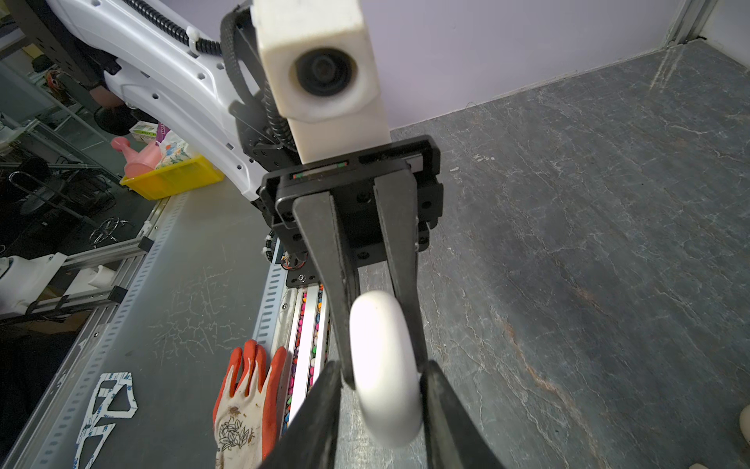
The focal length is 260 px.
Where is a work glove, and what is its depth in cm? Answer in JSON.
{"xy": [248, 409], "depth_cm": 34.6}
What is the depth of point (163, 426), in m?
0.392
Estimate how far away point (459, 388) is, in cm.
30.9
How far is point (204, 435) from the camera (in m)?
0.368
